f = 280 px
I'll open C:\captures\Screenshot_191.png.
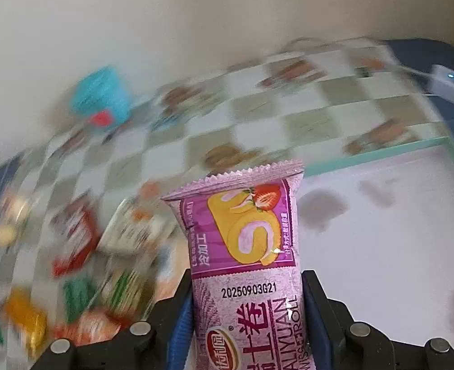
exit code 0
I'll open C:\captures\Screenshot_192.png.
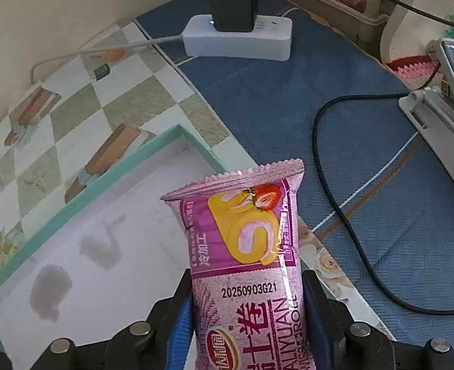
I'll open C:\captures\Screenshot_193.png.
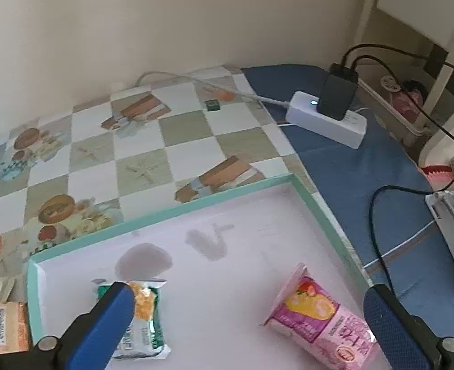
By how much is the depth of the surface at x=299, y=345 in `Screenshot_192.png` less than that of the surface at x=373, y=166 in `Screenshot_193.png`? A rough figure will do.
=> 26 centimeters
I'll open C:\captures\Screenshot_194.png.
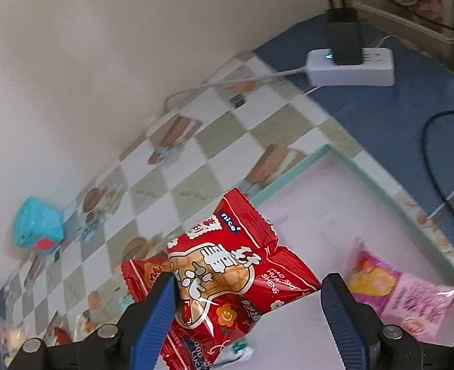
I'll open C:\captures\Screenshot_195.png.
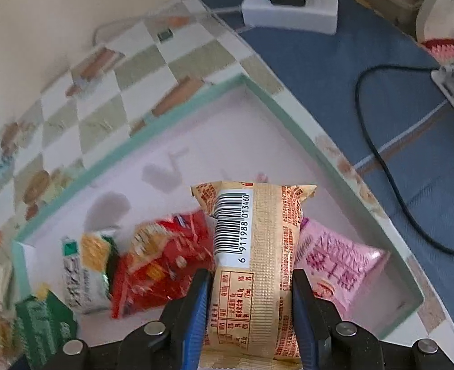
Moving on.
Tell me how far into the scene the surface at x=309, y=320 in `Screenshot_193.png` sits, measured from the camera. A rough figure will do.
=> approximately 19 centimeters
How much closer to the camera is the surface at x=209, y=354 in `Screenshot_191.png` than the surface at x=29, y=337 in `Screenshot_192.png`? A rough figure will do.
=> 9 centimeters
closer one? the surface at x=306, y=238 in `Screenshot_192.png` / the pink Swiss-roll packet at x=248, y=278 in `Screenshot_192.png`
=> the pink Swiss-roll packet at x=248, y=278 in `Screenshot_192.png`
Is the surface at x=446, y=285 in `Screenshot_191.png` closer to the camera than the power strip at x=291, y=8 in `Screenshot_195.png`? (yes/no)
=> yes
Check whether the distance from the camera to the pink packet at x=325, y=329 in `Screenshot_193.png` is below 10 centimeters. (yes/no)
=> no
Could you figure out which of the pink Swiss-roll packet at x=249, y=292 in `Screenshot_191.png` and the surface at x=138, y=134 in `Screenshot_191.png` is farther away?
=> the surface at x=138, y=134 in `Screenshot_191.png`
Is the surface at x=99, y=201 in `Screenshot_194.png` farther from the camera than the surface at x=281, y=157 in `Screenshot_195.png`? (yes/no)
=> yes
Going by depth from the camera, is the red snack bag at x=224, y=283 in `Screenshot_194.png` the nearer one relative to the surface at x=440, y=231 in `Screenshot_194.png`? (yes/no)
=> yes
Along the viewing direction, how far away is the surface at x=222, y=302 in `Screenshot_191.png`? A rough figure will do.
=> approximately 9 centimeters
